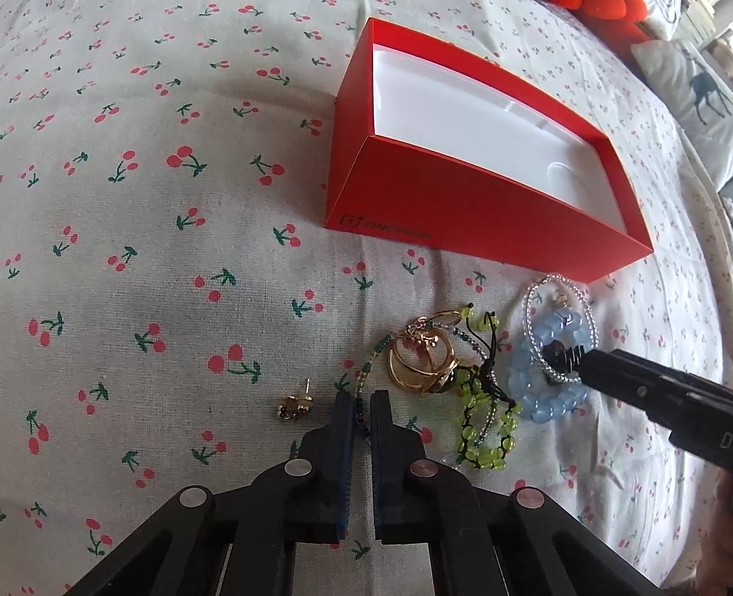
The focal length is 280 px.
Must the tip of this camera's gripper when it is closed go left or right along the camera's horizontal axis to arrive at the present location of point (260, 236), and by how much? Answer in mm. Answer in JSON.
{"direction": "left", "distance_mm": 41}

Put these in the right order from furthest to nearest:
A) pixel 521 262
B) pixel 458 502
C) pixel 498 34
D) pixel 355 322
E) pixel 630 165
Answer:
pixel 630 165
pixel 498 34
pixel 521 262
pixel 355 322
pixel 458 502

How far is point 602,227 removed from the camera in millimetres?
126

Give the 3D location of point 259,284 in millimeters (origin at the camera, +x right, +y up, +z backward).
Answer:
(-39, 9, -120)

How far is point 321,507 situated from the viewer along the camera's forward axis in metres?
0.069

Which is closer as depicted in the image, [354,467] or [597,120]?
[354,467]

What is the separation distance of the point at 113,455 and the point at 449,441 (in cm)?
13.2

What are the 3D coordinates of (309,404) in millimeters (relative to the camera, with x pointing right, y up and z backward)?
(-21, -34, -116)

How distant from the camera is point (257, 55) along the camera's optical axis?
0.148 m

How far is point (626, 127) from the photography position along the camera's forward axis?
0.319 metres

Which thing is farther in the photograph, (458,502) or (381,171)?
(381,171)

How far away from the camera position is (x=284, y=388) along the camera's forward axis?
115mm

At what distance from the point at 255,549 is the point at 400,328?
0.331 feet

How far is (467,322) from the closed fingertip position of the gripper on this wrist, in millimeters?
58

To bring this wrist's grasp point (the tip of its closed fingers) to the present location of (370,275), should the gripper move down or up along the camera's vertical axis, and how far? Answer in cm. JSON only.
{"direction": "up", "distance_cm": 4.9}

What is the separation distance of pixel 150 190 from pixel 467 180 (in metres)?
0.123

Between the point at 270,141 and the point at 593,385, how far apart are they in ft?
0.625

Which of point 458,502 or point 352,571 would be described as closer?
point 458,502

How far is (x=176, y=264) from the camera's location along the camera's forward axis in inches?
4.32

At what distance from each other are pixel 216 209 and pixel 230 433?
0.084 metres

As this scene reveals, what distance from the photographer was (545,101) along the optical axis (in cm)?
15.5

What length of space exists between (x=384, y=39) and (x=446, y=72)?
0.037 m

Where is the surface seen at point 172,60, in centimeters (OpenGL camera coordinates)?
(-11.2, 14.2, -13.0)

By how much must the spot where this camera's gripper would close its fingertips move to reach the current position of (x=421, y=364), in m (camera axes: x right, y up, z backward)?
(0.022, 0.012, -0.006)

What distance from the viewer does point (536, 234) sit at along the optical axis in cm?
13.8

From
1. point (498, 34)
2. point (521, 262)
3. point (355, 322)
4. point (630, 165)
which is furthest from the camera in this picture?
point (630, 165)

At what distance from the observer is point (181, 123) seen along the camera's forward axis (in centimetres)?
12.1
